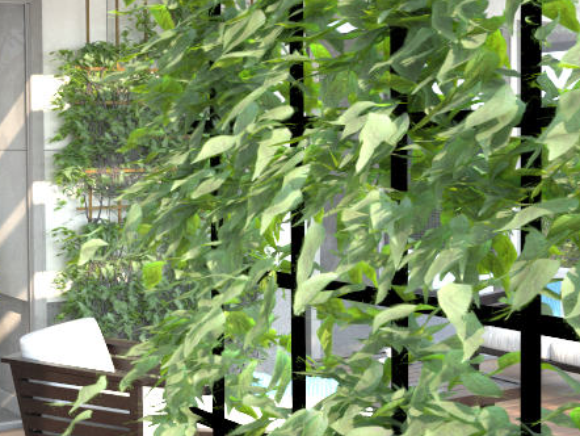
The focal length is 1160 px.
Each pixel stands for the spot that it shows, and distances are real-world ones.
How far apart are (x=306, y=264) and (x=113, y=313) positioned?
600 cm

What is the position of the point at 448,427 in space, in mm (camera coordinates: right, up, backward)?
(166, -221, -1248)

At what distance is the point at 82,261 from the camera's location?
1576mm

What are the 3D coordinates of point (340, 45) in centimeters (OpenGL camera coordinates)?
(6, 21, -143)

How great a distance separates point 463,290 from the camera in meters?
1.06

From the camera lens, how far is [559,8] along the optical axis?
3.83 feet

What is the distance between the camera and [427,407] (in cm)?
126

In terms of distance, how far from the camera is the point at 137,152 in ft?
23.7

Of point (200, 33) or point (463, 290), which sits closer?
point (463, 290)

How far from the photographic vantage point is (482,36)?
3.89 ft

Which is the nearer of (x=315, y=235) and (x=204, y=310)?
(x=315, y=235)

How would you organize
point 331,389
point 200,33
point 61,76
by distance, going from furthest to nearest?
1. point 61,76
2. point 331,389
3. point 200,33

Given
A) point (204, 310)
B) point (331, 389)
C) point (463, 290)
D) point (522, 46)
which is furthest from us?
point (331, 389)

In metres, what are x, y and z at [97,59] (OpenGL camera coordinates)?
(-1.15, 0.95, -6.89)

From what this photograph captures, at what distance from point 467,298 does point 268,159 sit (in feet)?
1.39

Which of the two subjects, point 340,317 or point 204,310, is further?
point 204,310

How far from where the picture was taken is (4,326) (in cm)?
697

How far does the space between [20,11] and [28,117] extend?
0.64 metres

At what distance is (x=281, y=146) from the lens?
5.01ft

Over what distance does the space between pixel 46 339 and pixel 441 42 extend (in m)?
4.96

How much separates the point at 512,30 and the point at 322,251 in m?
7.18

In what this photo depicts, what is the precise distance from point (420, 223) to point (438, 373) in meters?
0.16

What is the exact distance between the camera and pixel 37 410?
5790 mm
